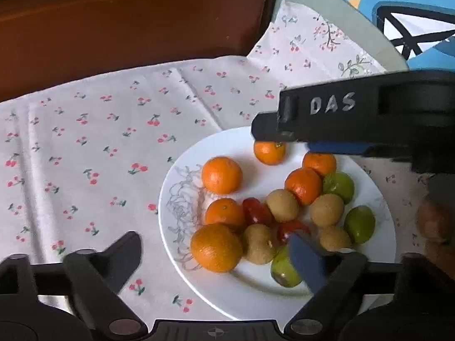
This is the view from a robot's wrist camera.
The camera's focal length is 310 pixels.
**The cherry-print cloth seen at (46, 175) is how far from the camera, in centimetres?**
25.4 centimetres or so.

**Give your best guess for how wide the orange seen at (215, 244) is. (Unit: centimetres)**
3.4 centimetres wide.

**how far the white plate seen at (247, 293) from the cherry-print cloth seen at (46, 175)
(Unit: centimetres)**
Roughly 20.1 centimetres.

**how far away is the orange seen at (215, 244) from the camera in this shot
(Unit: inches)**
Its depth is about 7.6 inches.

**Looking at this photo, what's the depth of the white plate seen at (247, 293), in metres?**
About 0.200 metres from the camera.

